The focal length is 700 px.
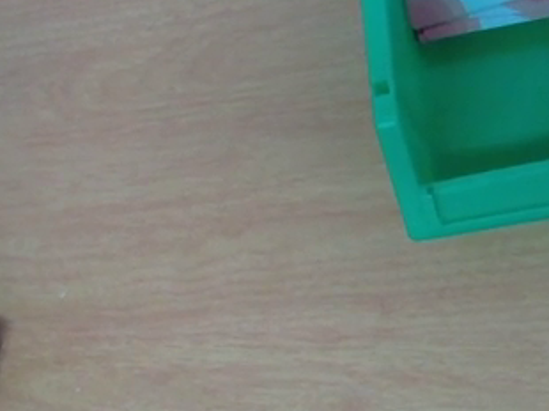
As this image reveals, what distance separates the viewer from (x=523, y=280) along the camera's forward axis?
34.0 cm

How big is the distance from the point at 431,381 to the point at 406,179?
0.336 feet

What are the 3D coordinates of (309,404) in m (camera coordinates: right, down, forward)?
(0.018, 0.103, 0.359)

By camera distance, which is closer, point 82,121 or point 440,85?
point 440,85

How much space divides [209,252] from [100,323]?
0.083m

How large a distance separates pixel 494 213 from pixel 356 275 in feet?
0.261

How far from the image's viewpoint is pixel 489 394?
1.091ft

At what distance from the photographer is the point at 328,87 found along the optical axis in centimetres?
39.9

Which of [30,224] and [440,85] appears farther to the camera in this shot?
[30,224]

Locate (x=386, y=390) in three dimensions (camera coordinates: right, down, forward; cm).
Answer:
(5.5, 9.2, 34.8)

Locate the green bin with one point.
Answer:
[533,158]

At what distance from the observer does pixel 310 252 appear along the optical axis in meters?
0.379

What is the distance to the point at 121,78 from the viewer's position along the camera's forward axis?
1.477 ft

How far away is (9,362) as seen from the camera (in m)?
0.428

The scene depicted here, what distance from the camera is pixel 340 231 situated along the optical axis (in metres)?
0.376

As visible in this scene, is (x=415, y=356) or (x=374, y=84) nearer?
(x=374, y=84)

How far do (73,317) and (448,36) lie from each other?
26.9 centimetres

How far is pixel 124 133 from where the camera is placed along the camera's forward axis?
0.439 m
